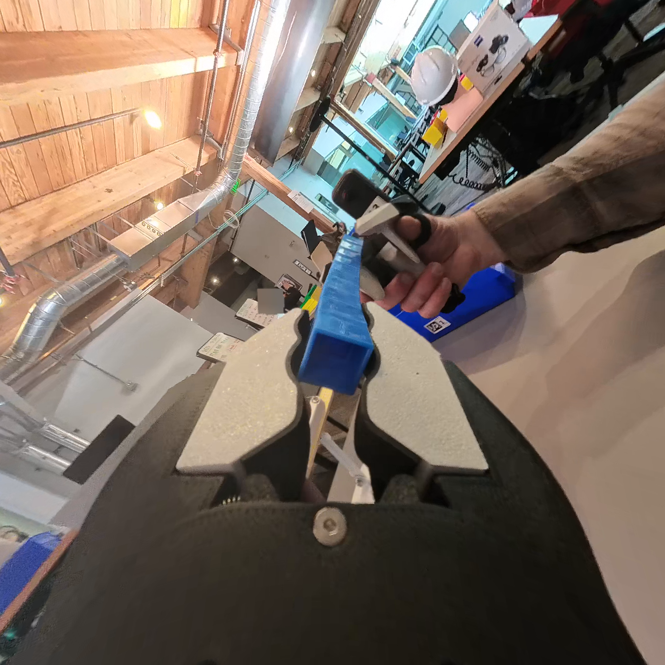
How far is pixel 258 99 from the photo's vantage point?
3445mm

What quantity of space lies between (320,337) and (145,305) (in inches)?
213.09

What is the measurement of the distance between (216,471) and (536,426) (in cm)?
35.4

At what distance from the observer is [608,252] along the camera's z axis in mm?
351

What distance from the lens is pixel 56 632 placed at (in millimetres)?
41

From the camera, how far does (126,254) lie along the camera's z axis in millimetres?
3029

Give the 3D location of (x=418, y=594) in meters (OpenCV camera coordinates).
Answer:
(0.013, 0.039, 0.042)

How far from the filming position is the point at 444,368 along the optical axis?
0.090 metres

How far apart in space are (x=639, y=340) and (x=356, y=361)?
33.6cm

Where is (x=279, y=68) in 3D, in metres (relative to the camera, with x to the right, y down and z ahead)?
(-0.681, -3.412, 3.599)

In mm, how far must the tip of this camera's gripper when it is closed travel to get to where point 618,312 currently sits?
345

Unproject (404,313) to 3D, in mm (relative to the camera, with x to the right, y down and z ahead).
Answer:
(138, -37, 531)

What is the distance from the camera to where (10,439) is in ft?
9.168

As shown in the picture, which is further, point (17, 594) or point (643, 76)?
point (643, 76)

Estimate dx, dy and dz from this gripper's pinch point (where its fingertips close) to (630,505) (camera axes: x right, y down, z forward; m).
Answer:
(0.225, 0.142, 0.068)

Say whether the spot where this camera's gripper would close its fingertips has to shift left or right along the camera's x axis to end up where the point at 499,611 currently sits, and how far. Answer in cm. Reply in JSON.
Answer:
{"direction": "right", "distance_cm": 2.3}

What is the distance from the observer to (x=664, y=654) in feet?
0.542

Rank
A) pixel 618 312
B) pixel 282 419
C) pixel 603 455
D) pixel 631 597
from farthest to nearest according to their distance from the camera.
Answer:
pixel 618 312 → pixel 603 455 → pixel 631 597 → pixel 282 419

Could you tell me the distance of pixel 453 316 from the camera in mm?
511

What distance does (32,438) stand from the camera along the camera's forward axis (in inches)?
124.25

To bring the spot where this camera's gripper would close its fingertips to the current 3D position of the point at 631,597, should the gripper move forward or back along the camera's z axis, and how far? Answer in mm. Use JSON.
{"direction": "forward", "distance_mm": 44}

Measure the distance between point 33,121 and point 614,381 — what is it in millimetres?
3781

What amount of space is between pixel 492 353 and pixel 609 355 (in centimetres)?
14.3

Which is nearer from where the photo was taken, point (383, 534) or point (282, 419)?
point (383, 534)

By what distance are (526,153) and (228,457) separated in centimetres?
200.9

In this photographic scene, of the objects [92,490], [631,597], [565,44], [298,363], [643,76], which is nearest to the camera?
[298,363]

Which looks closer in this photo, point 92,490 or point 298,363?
point 298,363
